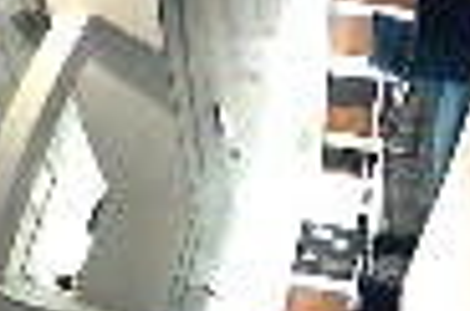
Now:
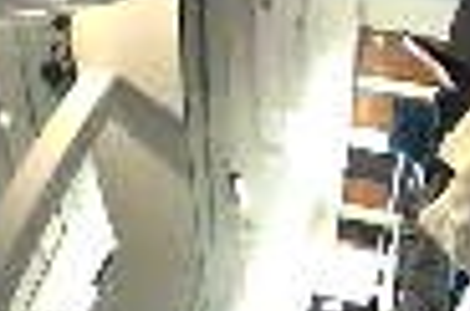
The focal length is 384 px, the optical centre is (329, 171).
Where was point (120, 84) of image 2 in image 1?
[95, 24]
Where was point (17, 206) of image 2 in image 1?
[5, 160]
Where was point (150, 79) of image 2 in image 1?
[126, 15]
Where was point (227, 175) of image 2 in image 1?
[210, 107]
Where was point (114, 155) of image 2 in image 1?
[97, 97]
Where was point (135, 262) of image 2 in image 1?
[127, 202]
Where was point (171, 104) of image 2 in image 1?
[148, 38]
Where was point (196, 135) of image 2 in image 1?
[176, 67]
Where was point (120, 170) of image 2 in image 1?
[103, 112]
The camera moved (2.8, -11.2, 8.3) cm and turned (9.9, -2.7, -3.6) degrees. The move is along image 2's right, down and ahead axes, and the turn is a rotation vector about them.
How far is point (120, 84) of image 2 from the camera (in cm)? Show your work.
Same point in image 1: (95, 24)
Lens distortion: too large to triangulate
Estimated depth ~ 328.2 cm
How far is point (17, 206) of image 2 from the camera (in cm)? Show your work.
Same point in image 1: (5, 160)
Lens distortion: too large to triangulate
Estimated depth ~ 242.4 cm
